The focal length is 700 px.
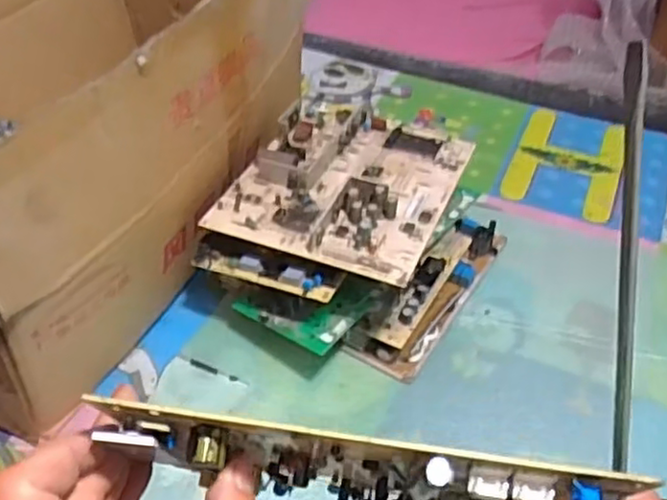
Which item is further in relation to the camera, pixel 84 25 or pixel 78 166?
pixel 84 25

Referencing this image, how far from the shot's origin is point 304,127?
0.739 meters

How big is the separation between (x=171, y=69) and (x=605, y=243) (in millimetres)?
521

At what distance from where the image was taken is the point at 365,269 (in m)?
0.593

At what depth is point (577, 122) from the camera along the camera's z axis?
3.272 feet

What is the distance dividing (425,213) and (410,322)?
4.23 inches

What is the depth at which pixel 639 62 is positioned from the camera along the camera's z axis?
0.239m

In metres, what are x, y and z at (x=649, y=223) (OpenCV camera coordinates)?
(0.369, -0.031, 0.827)

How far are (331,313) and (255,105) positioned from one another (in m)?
0.230

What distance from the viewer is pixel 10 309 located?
19.11 inches

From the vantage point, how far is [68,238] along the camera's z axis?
50.7cm

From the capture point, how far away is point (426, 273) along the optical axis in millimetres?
714

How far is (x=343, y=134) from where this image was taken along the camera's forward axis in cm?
72.4

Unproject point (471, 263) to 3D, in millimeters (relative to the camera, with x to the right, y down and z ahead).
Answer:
(152, 15, 778)

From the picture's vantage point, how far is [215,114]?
62.9 centimetres

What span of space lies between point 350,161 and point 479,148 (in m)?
0.291

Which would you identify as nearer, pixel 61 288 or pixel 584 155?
pixel 61 288

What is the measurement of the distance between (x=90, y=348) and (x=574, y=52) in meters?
0.860

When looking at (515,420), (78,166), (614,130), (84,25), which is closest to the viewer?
(78,166)

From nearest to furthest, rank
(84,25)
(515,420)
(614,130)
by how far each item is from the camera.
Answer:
(515,420), (84,25), (614,130)

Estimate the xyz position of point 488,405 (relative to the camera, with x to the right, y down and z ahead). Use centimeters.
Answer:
(14.3, 14.4, 64.8)

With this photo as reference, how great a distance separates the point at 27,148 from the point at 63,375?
0.777 feet

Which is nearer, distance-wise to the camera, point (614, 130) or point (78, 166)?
point (78, 166)
